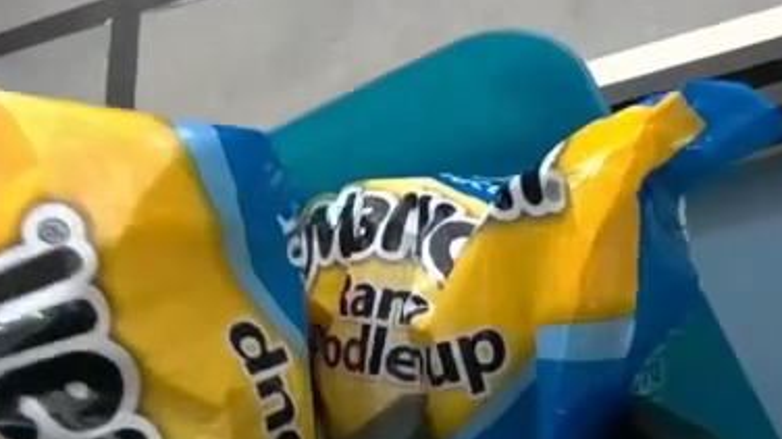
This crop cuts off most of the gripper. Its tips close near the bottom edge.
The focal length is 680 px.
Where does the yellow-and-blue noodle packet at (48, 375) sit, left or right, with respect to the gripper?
Left

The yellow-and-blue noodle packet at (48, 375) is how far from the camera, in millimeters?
Approx. 66 millimetres

